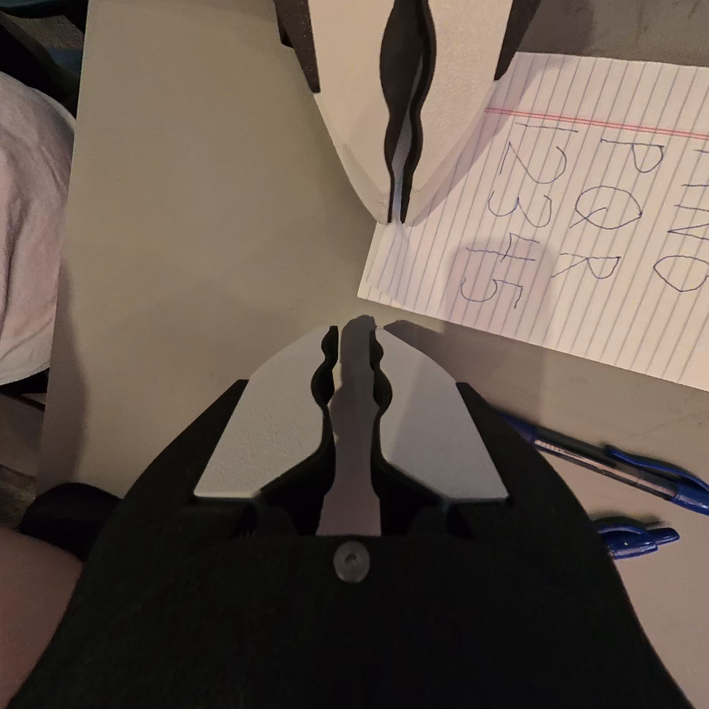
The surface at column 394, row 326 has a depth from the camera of 16.4 cm.
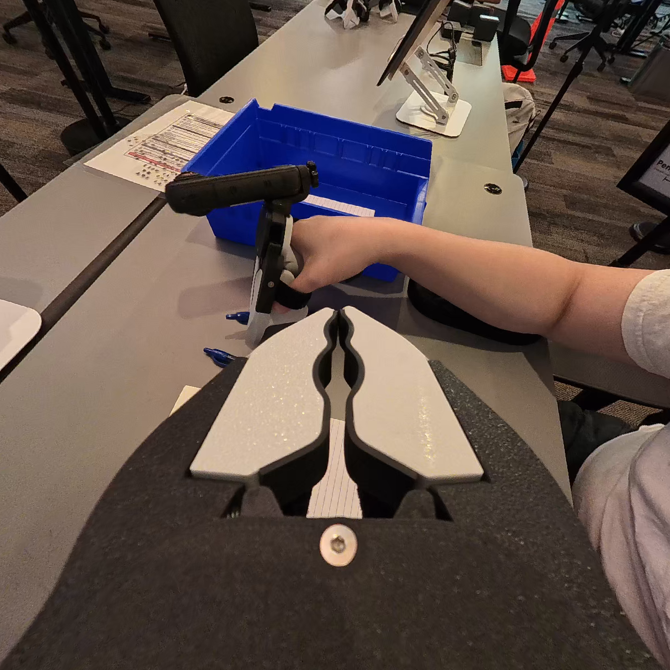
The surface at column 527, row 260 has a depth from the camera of 32.5 cm.
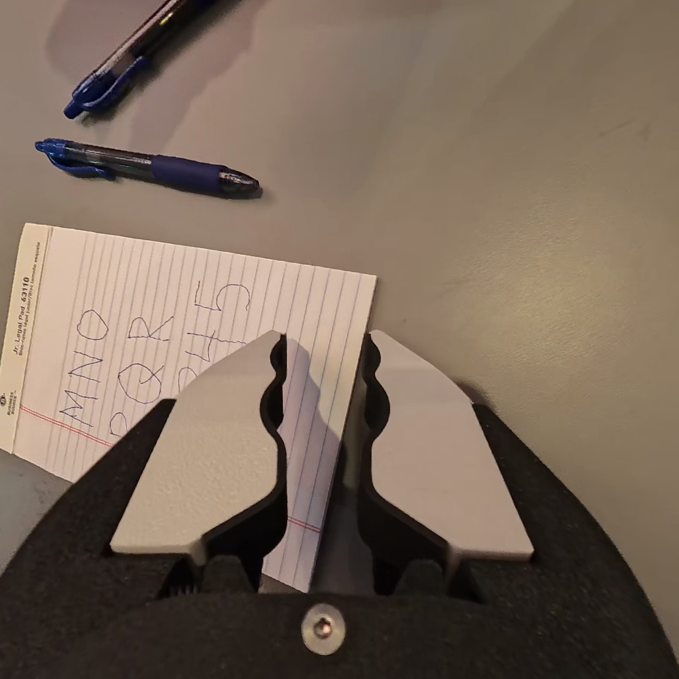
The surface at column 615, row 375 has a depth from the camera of 12.3 cm.
